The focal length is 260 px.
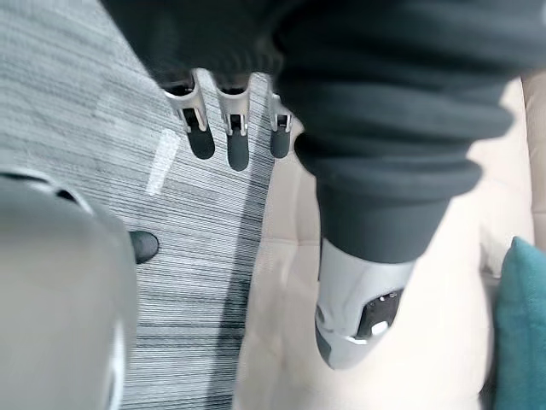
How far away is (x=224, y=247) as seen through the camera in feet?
2.006

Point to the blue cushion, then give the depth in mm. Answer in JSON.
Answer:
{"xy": [522, 334], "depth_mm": 392}

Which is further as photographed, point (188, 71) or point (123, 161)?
point (123, 161)

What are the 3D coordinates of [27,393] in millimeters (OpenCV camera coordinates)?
(-123, 88, 122)

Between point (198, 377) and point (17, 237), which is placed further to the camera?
point (198, 377)

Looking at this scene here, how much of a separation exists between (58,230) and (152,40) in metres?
0.149

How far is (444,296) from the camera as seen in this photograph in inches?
14.71

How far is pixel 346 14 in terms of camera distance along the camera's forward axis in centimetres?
4.2

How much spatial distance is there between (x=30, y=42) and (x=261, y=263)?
0.632m

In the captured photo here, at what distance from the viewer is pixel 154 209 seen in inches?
21.74

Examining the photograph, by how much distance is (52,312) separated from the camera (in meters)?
0.138

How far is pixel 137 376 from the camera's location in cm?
50.3

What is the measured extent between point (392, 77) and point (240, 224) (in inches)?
23.74

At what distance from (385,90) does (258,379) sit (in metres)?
0.546

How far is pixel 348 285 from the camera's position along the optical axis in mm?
74

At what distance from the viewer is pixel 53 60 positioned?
0.494m

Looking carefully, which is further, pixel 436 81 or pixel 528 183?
pixel 528 183

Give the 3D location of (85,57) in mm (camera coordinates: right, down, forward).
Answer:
(-394, -313, 522)
